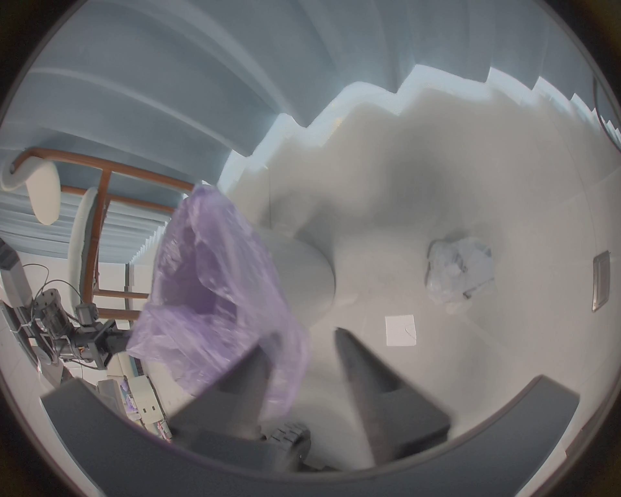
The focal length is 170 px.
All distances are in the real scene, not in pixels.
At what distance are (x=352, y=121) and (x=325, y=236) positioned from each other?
0.290 meters

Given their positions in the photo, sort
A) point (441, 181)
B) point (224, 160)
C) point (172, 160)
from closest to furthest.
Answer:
point (441, 181) < point (172, 160) < point (224, 160)

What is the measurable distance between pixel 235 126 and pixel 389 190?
1.302ft

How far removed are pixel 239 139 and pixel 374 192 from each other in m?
0.369

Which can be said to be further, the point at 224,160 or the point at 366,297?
the point at 224,160

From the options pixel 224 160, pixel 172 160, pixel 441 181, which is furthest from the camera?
pixel 224 160

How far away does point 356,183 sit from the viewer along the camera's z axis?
32.1cm

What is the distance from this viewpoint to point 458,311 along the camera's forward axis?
21.0 cm

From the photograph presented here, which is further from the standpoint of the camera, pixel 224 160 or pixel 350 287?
pixel 224 160

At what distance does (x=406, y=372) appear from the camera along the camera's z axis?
0.234 m

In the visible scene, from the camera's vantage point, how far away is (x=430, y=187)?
0.250 meters

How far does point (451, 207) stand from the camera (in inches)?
9.11

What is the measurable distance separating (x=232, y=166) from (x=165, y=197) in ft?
1.327

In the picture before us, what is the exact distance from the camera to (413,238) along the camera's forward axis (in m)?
0.260

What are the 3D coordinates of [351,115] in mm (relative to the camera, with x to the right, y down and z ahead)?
(103, -330, 342)

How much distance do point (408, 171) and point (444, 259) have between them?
175 mm

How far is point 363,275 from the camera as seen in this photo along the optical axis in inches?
11.70

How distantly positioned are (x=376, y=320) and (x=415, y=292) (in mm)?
84

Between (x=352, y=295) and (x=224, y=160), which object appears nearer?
(x=352, y=295)

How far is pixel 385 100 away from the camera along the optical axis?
0.302 meters

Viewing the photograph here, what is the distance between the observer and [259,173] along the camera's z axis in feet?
1.551

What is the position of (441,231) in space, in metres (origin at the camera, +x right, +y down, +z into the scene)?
(0.222, -0.029, 0.237)

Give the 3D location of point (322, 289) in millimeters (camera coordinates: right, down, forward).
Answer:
(22, 69, 278)
